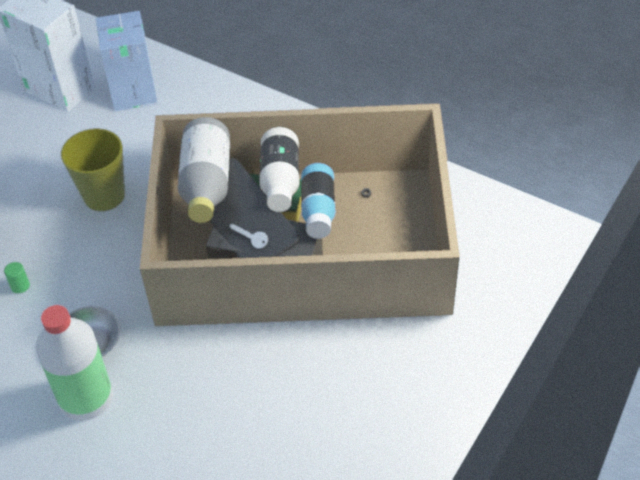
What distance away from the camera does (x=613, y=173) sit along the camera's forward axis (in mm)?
2675

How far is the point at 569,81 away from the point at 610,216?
2177 mm

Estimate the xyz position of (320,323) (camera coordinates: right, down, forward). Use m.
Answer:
(0.001, 0.106, 1.367)

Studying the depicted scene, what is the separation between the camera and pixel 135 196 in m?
1.513

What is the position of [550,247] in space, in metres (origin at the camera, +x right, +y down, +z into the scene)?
(0.306, 0.010, 1.433)

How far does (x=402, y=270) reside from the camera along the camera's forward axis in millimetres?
1293

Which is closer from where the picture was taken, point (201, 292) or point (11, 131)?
point (201, 292)

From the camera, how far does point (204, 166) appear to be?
1331 mm

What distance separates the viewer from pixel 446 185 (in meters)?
1.347

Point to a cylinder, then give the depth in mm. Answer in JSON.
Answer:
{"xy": [16, 277], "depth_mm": 1384}

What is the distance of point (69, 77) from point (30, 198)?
0.657ft

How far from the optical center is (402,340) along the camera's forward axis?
1.347m

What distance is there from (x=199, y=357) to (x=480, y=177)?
475 millimetres

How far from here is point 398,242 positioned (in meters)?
1.442

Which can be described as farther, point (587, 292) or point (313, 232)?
point (313, 232)

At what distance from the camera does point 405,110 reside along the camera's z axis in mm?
1434

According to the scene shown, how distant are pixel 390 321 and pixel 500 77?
168.0 cm

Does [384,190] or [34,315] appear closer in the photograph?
[34,315]

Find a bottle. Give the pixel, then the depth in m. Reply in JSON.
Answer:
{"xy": [279, 167], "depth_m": 1.366}
